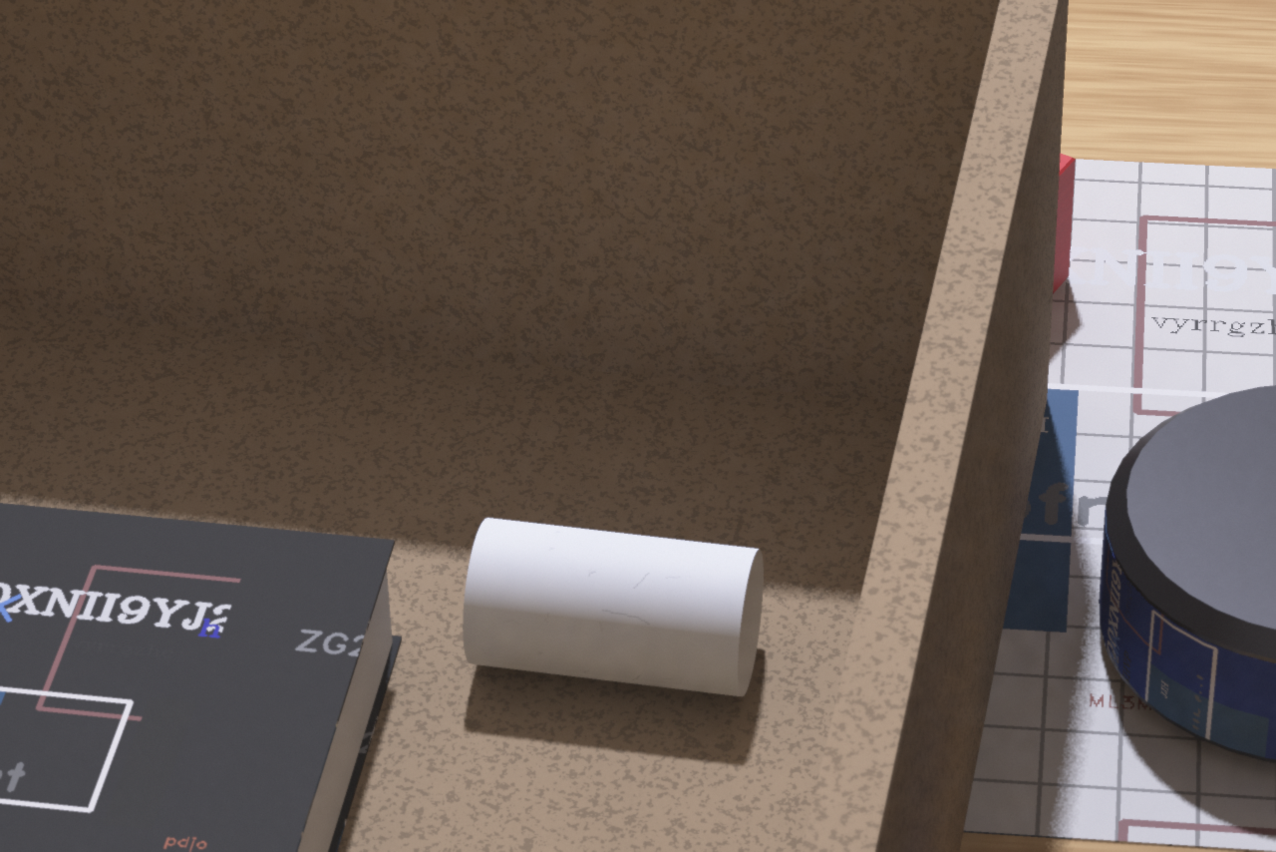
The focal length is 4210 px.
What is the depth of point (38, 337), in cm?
93.8
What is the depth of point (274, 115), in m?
0.90
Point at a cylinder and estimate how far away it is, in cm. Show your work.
Position in the image: (613, 607)
Edges: (466, 588), (760, 624)
Size in the image = sqrt((760 - 466)^2 + (624 - 588)^2) = 296 px
Real size ≈ 5.9 cm
Distance = focal length * real size / size in the image = 4210 * 5.9 / 296 = 83.9 cm
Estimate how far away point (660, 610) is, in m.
0.83
